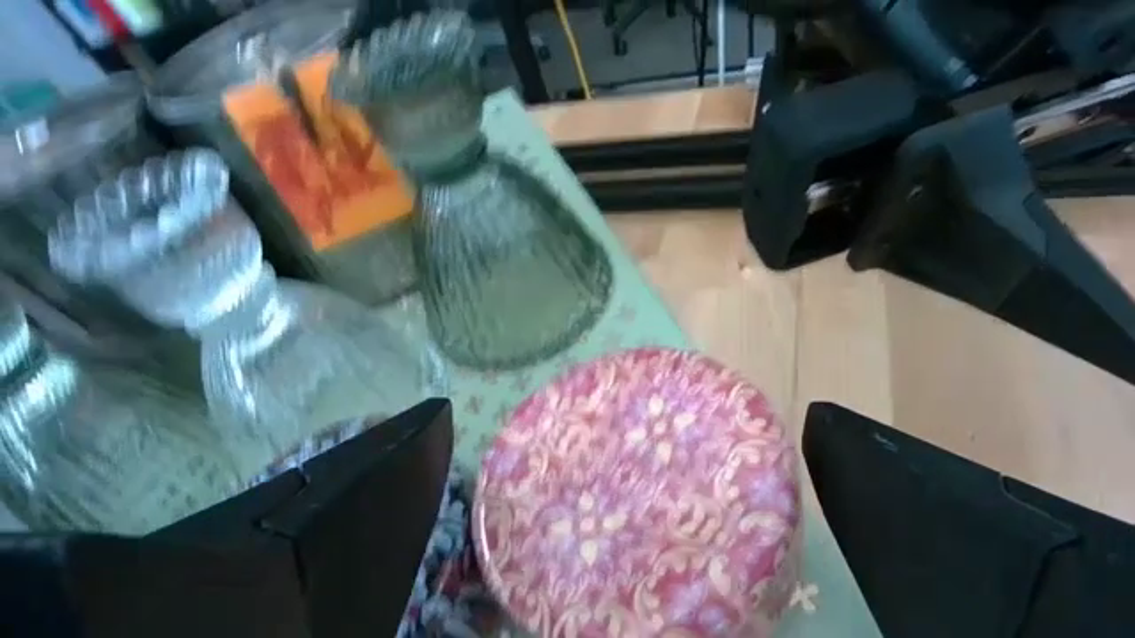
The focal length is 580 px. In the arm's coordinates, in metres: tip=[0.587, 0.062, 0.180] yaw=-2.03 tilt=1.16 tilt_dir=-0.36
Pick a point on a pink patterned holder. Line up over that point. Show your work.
Pink patterned holder: pixel (635, 507)
Going straight down, the gripper lands at: (627, 430)
Offset right in the image ≈ 0.000 m
Offset up in the image ≈ -0.016 m
Image right, in the arm's axes = (cos(yaw), sin(yaw)) = (cos(-2.03), sin(-2.03)) = (-0.443, -0.896)
Image up, in the arm's axes = (-sin(yaw), cos(yaw)) = (0.896, -0.443)
Move = offset right * image right + offset up * image up = 0.000 * (-0.443, -0.896) + (-0.016) * (0.896, -0.443) = (-0.014, 0.007) m
New position = tip + move = (0.587, 0.062) + (-0.014, 0.007) = (0.573, 0.069) m
Distance to move = sqrt((-0.014)^2 + 0.007^2) = 0.016 m
Lined up before the move (within 0.02 m)? 0.016 < 0.02, so yes
